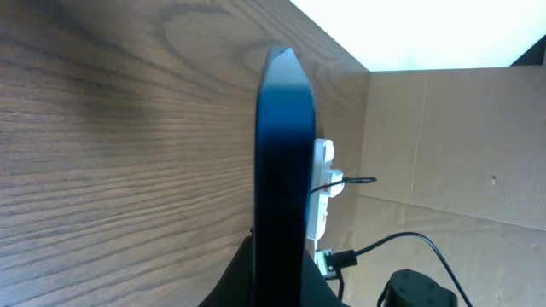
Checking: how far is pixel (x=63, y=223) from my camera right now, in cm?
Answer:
About 18.3 cm.
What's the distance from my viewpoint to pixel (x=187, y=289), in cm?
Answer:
Close to 29.3 cm.
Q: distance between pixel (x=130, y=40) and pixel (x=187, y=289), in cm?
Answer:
It's about 24.6 cm.
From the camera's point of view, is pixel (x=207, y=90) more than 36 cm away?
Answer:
No.
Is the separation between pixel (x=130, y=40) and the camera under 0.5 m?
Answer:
Yes.
